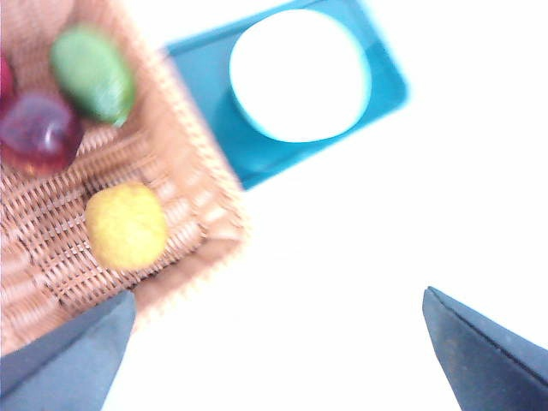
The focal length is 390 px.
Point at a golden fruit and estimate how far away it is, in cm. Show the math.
Pixel: (125, 225)
Edges: (116, 185), (137, 269)
Apparent size = sqrt((137 - 116)^2 + (269 - 185)^2) = 87 px
Actual size ≈ 6.8 cm
Distance from the camera = focal length * actual size / apparent size = 390 * 6.8 / 87 = 30.5 cm
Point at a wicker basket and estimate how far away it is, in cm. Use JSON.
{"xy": [51, 222], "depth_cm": 32.9}
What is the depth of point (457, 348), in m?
0.10
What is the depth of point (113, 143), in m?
0.36
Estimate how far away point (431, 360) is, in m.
0.41
